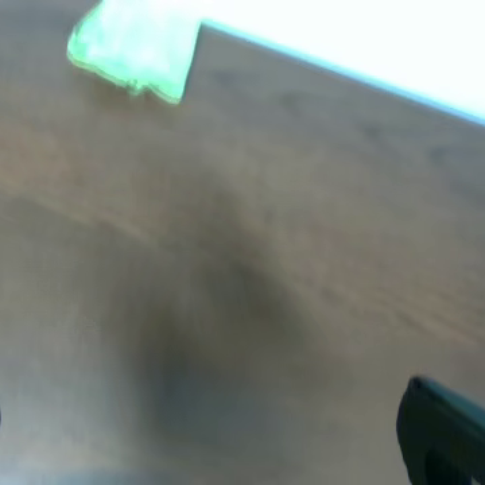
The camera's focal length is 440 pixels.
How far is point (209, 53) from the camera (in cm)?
56.0
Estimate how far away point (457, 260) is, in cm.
47.8
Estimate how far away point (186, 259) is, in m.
0.407
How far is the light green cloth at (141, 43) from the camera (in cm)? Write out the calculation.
True size ≈ 13.4 cm
Edge pixels: (76, 28), (191, 56)
Size in pixels = √((191 − 76)² + (56 − 28)²) = 118 px
Depth = focal length × true size / size in pixels = 440 × 13.4 / 118 = 50.0 cm
